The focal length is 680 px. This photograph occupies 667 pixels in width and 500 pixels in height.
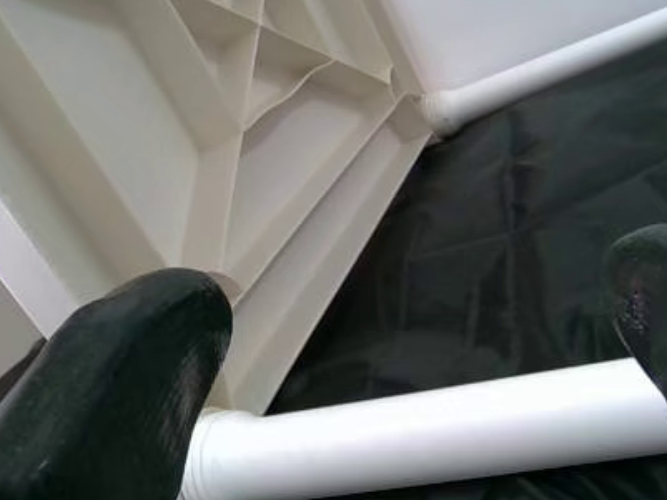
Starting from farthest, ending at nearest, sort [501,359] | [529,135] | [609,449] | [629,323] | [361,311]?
[529,135], [361,311], [501,359], [609,449], [629,323]

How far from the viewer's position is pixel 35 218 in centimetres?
32.5

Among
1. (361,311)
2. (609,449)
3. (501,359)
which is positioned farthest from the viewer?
(361,311)

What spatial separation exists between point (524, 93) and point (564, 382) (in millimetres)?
506

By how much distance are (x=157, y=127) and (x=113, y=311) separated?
1.142 feet

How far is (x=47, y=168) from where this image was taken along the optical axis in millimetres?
334

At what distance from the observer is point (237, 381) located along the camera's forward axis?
0.405 metres

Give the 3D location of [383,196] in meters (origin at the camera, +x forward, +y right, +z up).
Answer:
(0.648, 0.049, 0.052)

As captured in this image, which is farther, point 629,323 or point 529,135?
point 529,135

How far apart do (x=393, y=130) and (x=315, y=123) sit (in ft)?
0.552

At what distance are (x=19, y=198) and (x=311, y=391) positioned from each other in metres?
0.199

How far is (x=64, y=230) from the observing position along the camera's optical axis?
337mm

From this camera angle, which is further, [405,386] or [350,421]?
[405,386]

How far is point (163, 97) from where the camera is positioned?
418mm

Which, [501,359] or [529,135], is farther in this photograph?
[529,135]

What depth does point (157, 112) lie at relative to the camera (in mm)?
411

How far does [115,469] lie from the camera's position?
6.9 cm

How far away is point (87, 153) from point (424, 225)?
30.8 cm

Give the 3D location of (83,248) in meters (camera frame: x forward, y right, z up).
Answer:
(0.345, -0.126, 0.001)

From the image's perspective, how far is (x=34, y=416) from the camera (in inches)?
2.52

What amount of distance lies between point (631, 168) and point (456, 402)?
0.927 feet

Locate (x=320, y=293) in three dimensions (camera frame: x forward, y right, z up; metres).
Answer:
(0.502, -0.010, -0.031)

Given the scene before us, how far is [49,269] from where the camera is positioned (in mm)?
323
